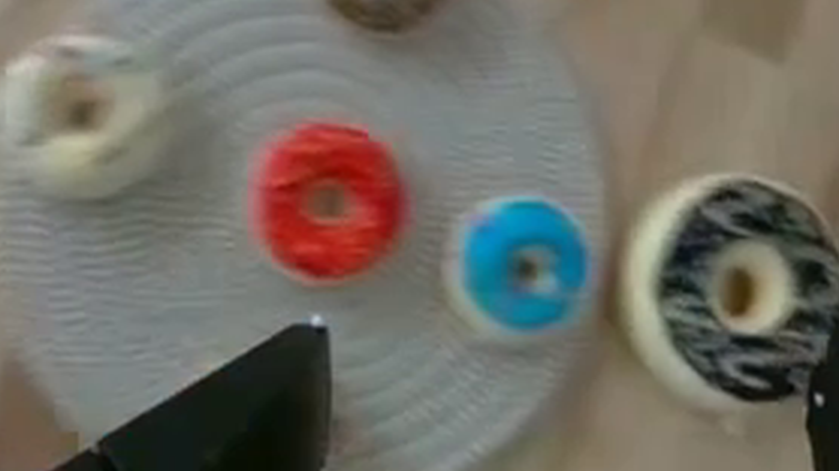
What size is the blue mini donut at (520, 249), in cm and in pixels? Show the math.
Real span ≈ 4.7 cm
Edges: (519, 197), (519, 339)
Span in pixels = 339 - 197 = 142 px
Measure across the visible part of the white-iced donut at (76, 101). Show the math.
Real span ≈ 5.0 cm
Edges: (78, 34), (78, 197)
Span in pixels = 197 - 34 = 163 px
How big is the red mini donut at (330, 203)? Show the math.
Real span ≈ 4.9 cm
Edges: (328, 125), (328, 279)
Span in pixels = 279 - 125 = 154 px
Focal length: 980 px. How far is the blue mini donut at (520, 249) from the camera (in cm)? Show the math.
Distance from the camera = focal length · real span / span in pixels = 980 · 4.7 / 142 = 32.4 cm
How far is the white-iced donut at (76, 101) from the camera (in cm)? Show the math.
Distance from the camera = focal length · real span / span in pixels = 980 · 5.0 / 163 = 30.1 cm
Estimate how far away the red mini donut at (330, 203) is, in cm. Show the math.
Distance from the camera = focal length · real span / span in pixels = 980 · 4.9 / 154 = 31.2 cm
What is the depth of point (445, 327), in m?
0.337
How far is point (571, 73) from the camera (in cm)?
35.4
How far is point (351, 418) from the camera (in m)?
0.329
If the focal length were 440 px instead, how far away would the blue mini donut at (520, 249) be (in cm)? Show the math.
Distance from the camera = focal length · real span / span in pixels = 440 · 4.7 / 142 = 14.6 cm
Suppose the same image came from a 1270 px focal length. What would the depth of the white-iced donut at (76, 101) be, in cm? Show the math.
Distance from the camera = focal length · real span / span in pixels = 1270 · 5.0 / 163 = 39.0 cm
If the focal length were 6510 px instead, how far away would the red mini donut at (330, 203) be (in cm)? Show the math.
Distance from the camera = focal length · real span / span in pixels = 6510 · 4.9 / 154 = 207.1 cm
